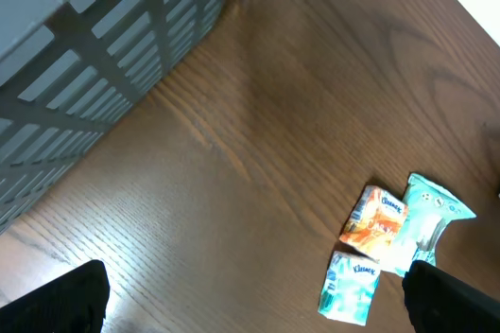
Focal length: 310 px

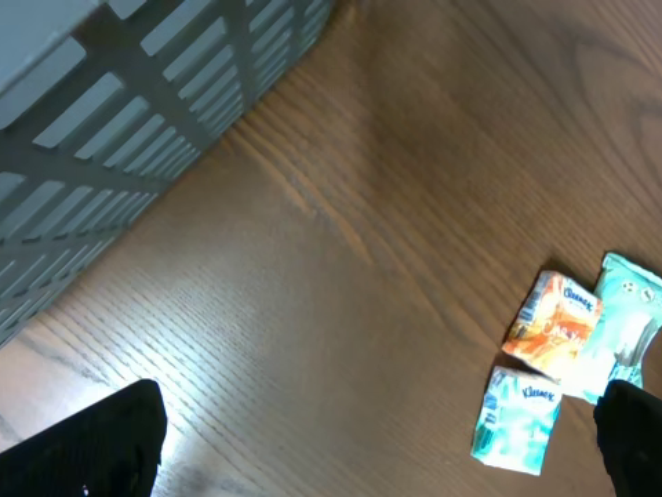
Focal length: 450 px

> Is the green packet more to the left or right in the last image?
right
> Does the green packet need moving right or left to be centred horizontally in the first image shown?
left
